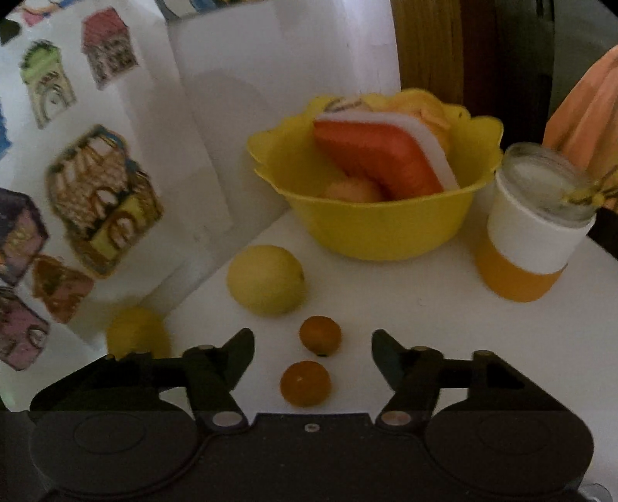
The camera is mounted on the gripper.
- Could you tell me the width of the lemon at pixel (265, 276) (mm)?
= 62
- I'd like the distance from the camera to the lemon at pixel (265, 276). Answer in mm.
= 208
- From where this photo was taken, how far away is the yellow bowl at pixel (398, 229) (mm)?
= 182
